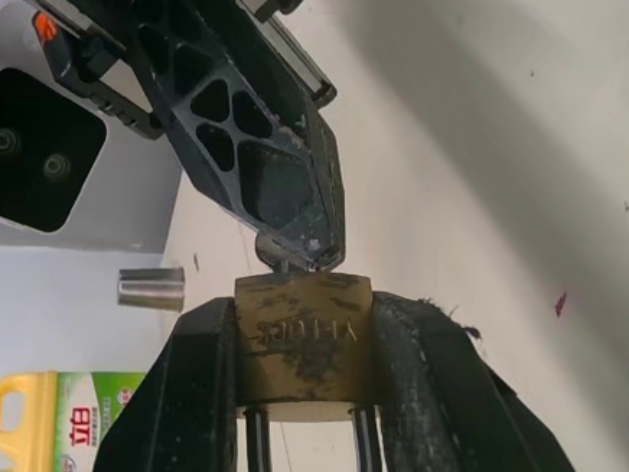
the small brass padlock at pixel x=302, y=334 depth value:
3.6 inches
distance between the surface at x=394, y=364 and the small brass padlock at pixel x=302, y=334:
0.6 inches
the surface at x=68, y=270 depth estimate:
31.9 inches
